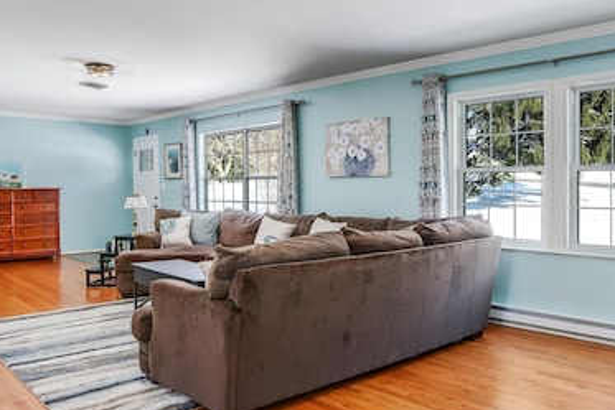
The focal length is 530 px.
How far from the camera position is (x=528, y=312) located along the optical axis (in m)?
4.51

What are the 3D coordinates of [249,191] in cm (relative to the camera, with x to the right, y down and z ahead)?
(-80, -19, 753)

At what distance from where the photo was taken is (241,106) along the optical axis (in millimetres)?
7447

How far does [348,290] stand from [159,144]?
23.0 feet

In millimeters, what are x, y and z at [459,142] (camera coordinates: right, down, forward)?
(1450, -598, 5003)

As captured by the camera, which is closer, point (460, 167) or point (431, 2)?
point (431, 2)

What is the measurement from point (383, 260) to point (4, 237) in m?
7.47

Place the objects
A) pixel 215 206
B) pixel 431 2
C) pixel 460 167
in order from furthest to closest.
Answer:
pixel 215 206, pixel 460 167, pixel 431 2

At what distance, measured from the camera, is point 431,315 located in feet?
12.4

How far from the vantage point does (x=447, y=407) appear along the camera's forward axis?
2.97 metres

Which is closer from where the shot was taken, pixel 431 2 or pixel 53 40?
pixel 431 2

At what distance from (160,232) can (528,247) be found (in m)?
4.41

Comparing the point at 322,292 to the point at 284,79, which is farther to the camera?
the point at 284,79

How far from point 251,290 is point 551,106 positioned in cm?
305

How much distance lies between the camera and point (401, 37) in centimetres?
440

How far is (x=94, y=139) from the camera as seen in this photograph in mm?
9812

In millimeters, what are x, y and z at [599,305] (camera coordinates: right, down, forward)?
(2288, 786, 4098)

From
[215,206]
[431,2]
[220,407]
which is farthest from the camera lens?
[215,206]

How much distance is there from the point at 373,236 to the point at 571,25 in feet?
7.74

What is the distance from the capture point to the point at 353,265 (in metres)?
3.16

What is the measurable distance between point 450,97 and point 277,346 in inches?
123

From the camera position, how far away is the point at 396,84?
5420 millimetres

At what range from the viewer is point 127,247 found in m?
7.69
